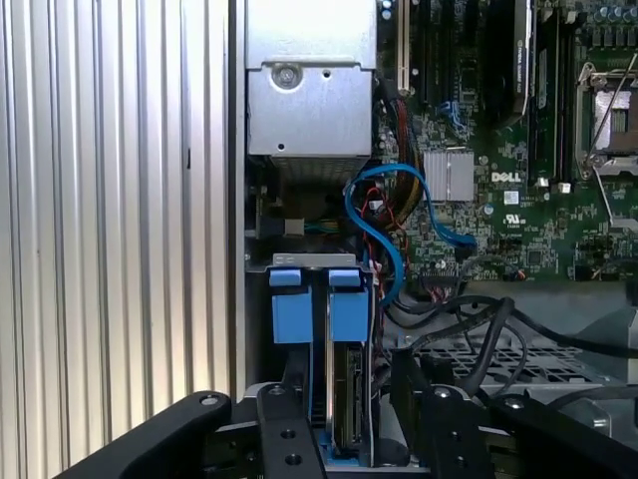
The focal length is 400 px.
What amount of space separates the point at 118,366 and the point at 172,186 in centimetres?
17.4

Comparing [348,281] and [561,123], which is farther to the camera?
[561,123]

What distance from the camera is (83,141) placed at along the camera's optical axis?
35.5 cm

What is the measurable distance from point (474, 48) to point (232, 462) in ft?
1.203

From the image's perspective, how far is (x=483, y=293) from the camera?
14.32 inches

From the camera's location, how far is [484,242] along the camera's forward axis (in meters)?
0.351

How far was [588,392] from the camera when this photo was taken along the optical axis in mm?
241

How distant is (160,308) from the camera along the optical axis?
362 millimetres

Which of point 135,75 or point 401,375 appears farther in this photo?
point 135,75

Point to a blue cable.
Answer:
(399,269)

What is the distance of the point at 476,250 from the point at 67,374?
1.279 feet

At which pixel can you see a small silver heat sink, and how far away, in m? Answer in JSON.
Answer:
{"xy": [450, 175], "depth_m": 0.340}

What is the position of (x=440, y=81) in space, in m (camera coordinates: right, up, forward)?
(0.106, 0.142, 0.342)

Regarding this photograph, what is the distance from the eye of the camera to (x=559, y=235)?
352 mm

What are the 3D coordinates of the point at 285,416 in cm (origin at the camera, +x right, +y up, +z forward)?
(-0.8, -4.4, 10.1)

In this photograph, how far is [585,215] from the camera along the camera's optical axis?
0.353 metres

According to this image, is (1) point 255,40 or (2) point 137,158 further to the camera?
(2) point 137,158

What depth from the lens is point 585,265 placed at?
35.4cm

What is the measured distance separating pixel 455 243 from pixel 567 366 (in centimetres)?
13.0
